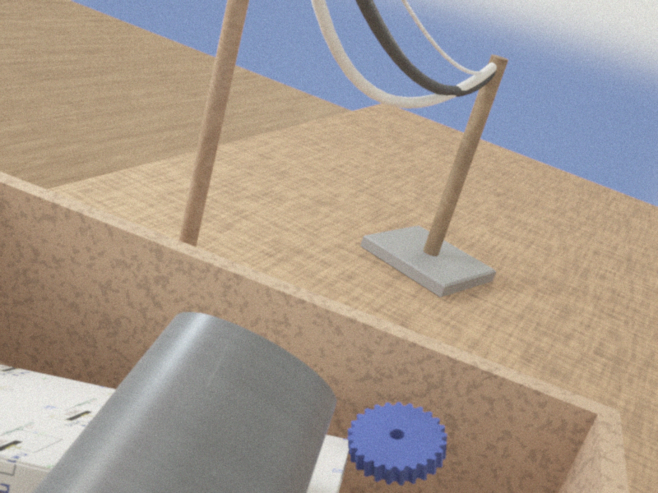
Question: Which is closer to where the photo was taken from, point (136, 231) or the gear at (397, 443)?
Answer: The gear at (397, 443).

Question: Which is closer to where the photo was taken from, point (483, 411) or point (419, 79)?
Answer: Point (483, 411).

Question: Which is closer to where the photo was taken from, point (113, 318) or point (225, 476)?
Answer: Point (225, 476).

